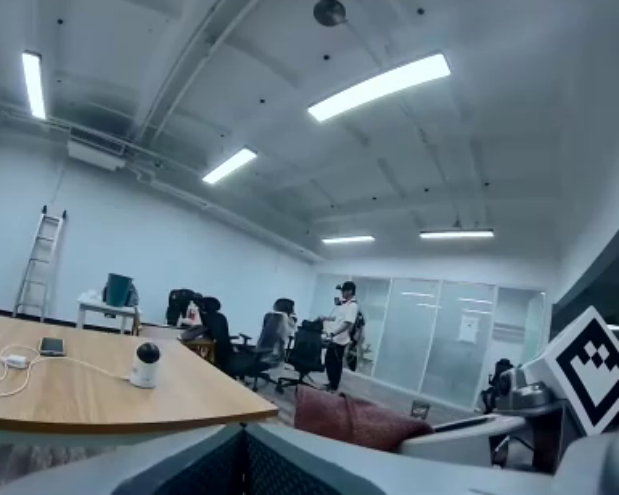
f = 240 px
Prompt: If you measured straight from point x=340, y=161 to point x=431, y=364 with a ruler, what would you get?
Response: 4.23 meters.

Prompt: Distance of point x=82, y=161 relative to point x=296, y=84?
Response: 3.65 meters.

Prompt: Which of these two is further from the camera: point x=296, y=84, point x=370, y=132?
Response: Point x=370, y=132.

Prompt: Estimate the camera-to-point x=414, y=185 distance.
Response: 4.71 meters.

